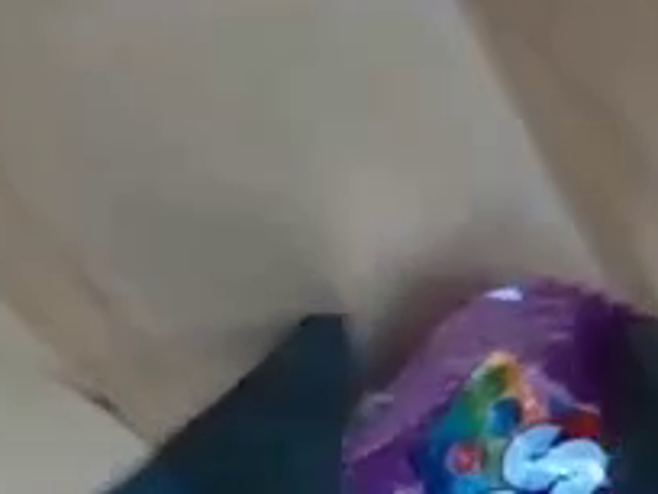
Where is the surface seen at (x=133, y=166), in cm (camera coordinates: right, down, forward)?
(-1.7, -0.7, 9.3)

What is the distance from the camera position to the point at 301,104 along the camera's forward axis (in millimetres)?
90

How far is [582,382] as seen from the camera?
0.102m

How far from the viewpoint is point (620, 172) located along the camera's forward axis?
94 mm

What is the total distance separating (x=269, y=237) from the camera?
0.097m

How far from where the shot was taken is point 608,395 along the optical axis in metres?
0.098

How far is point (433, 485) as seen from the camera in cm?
10.5

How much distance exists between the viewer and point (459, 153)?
0.305 ft

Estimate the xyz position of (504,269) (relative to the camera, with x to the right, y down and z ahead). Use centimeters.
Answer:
(1.7, 0.2, 10.0)

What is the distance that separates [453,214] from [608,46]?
21mm

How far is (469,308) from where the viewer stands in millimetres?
100

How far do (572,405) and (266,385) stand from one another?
0.033m

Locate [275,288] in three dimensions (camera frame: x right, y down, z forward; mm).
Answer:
(-5, 4, 101)

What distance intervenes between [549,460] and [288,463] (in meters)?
0.040

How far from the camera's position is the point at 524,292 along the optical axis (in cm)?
9.9

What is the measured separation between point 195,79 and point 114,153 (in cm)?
1.0

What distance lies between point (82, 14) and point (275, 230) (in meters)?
0.026
